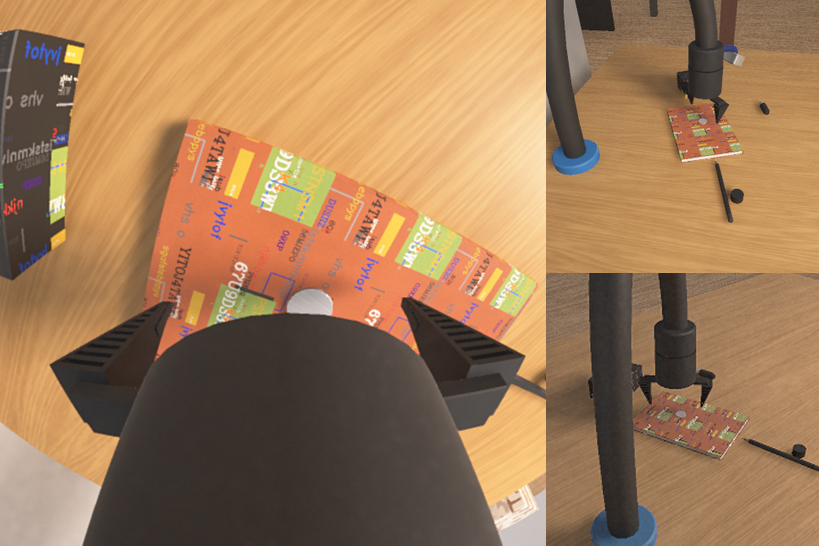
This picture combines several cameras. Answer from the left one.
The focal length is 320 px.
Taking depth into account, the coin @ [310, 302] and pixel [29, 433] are 0.339 m apart.
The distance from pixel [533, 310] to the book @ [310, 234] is 0.153 m.
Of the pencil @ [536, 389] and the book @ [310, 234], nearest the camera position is the book.
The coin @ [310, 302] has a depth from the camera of 0.136 m.
